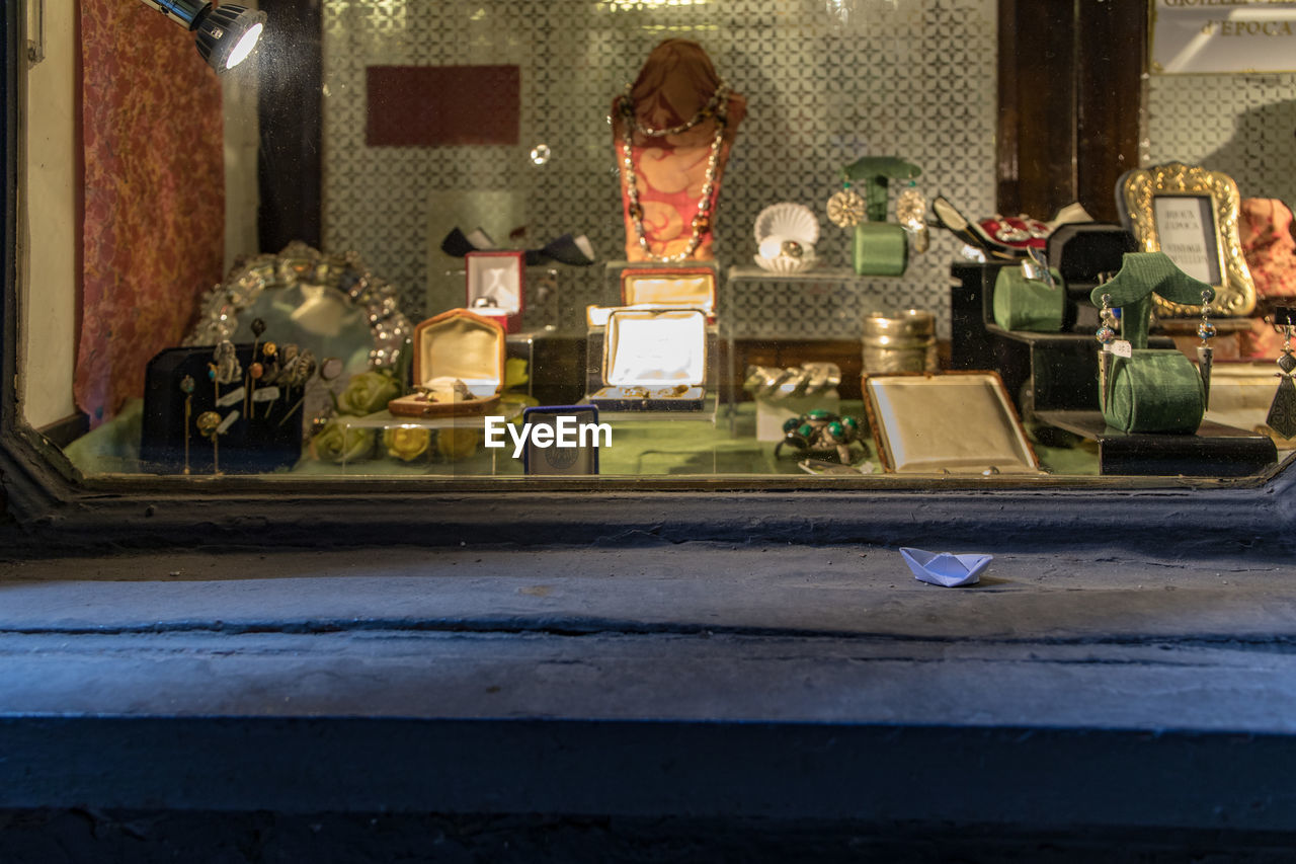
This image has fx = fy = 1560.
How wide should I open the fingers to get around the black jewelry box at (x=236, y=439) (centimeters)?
I'd estimate 14cm.

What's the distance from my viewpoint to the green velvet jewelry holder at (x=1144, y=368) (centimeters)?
Somewhere near 130cm.

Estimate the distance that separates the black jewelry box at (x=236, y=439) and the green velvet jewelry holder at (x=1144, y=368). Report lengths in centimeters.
Best guess: 77cm.

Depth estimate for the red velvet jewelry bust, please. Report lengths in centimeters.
About 141cm from the camera.

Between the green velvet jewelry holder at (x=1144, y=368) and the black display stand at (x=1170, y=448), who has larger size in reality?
The black display stand is physically larger.

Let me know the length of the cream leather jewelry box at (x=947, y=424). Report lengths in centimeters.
Looks like 15cm.

